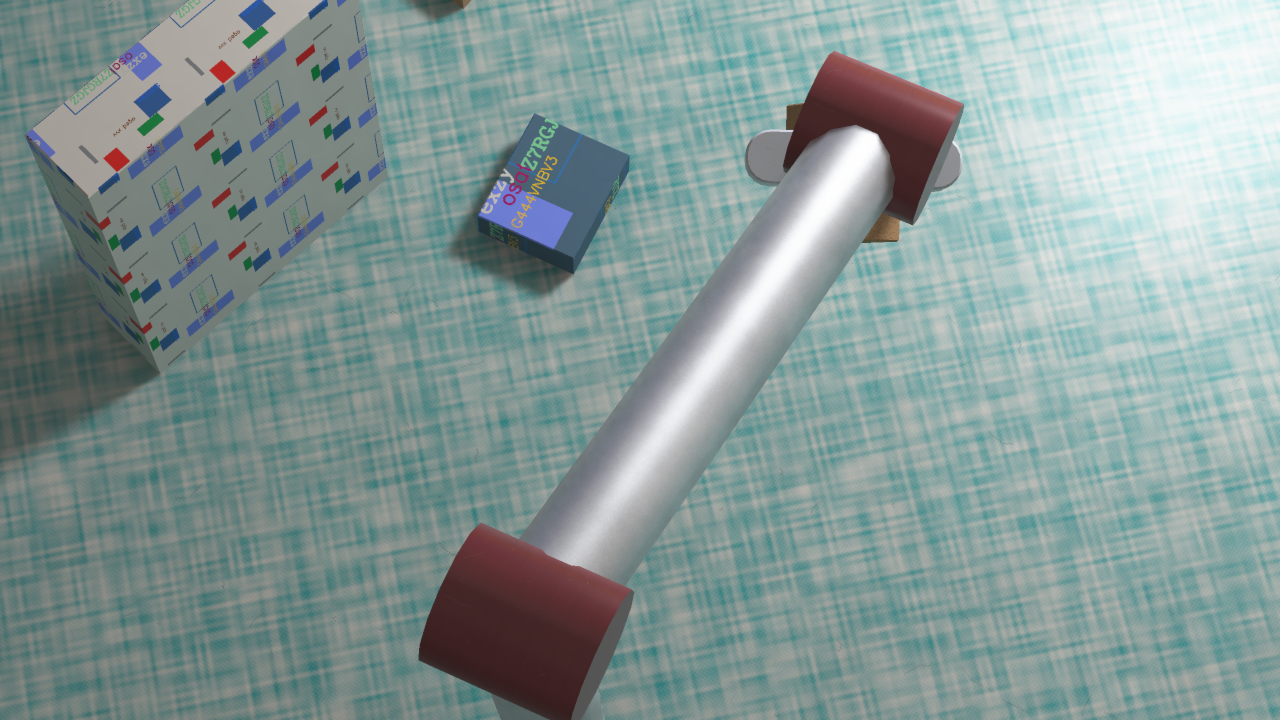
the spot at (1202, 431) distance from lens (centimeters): 177
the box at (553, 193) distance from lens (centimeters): 180
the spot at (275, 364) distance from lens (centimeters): 178
